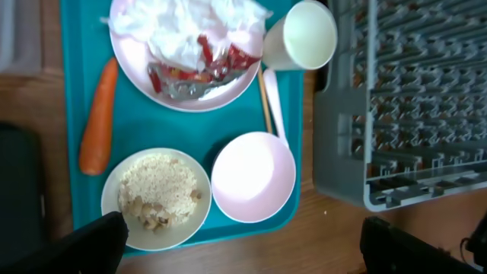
(1) The white plate near (130, 64), left or right of the fingertips, and how much? Answer in centimetres.
Solution: Left 13.3 centimeters
(2) Checking: how far is the white plate near (130, 64) from my camera right now? Answer in centimetres.
Solution: ~28.9 centimeters
(3) Would the jaws have to travel up or down in the wrist-cam image to be aimed directly at the white plate near (130, 64)?
Solution: Up
